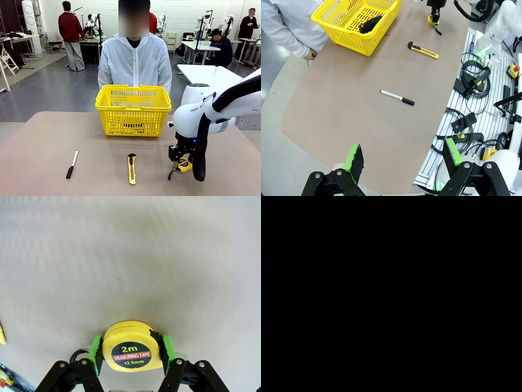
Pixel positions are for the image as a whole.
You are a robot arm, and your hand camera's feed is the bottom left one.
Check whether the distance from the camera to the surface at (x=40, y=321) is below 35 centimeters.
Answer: Yes
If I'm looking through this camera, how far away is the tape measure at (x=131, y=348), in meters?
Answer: It's about 0.119 meters away.
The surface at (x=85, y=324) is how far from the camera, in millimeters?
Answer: The camera is 149 millimeters from the surface at (x=85, y=324).
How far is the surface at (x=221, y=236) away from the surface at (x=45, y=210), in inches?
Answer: Close to 6.2 inches.
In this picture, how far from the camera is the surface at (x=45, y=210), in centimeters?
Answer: Roughly 10.1 centimeters.
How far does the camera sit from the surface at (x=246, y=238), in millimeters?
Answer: The camera is 101 millimeters from the surface at (x=246, y=238).
